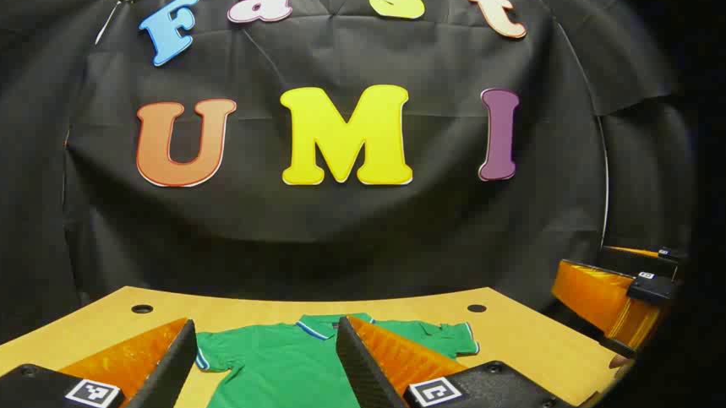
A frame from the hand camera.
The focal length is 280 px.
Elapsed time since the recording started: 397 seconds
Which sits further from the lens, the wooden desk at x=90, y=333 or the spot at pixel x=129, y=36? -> The spot at pixel x=129, y=36
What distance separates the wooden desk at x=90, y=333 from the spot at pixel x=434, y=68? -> 115.5 cm
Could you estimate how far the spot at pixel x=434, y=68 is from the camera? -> 69.3 cm
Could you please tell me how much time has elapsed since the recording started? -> 397 seconds
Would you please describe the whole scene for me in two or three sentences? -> A green garment with striped trim lies on a light wood-coloured table, with orange and black gripper fingers in front of it. Behind the table hangs a black cloth decorated with large colourful letters. Another orange and black gripper part is visible at the right.
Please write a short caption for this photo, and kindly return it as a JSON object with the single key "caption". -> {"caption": "Gripper fingers reach over a tabletop in front of a dark backdrop with colourful letters"}
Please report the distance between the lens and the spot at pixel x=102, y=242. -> 57.7 cm
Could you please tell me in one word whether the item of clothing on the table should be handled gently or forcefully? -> Gently
